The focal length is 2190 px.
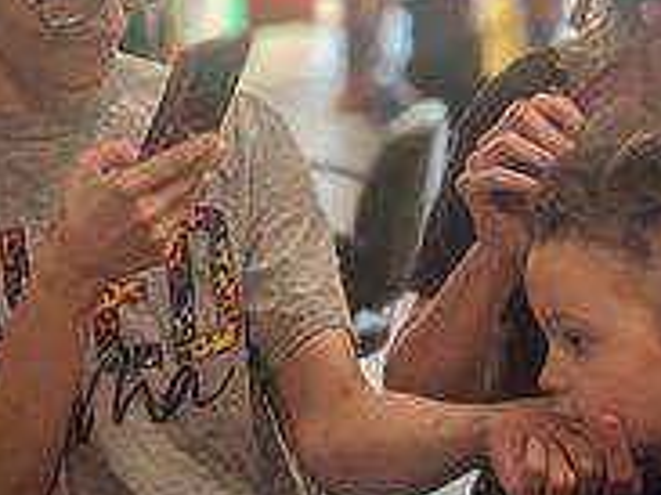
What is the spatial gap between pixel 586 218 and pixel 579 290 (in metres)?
0.05

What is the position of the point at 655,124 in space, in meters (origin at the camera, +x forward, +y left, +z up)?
(1.53, -0.23, 0.09)

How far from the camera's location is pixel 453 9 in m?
6.07

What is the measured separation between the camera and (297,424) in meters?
1.67

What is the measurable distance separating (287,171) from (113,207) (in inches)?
11.8

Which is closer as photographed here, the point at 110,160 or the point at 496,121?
the point at 110,160

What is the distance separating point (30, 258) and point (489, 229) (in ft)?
1.12

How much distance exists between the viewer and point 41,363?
4.82 feet

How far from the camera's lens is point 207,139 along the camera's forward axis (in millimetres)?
1453

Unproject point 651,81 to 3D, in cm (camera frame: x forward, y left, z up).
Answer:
(170, -25, 13)

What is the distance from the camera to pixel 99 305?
61.7 inches

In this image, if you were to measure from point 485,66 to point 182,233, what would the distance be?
4.34 metres

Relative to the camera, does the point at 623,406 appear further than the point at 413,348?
No

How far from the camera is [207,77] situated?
1447 mm

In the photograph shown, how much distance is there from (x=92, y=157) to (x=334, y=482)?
360 millimetres

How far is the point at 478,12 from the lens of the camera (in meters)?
7.11

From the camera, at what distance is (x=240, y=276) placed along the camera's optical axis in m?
1.66

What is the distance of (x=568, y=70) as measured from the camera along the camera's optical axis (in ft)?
5.80

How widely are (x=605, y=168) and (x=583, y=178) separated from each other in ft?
0.06

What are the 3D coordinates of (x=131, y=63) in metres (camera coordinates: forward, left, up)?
(1.69, 0.15, 0.14)

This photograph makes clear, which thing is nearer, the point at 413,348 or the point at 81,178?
the point at 81,178
